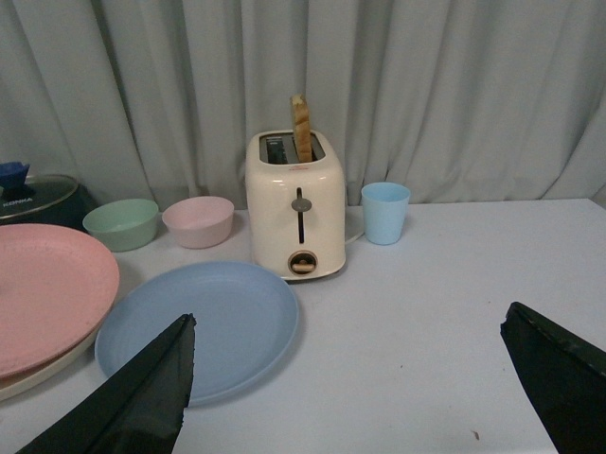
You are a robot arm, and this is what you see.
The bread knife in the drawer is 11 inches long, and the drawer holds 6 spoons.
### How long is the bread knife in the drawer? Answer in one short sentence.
The bread knife is 11 inches long.

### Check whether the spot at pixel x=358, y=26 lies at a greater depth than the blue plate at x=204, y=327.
yes

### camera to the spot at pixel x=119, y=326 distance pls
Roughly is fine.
about 44 cm

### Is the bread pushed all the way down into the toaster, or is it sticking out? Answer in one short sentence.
The bread is sticking up out of the toaster.

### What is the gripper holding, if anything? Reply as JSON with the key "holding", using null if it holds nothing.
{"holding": null}

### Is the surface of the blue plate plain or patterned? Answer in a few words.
Plain, with no pattern

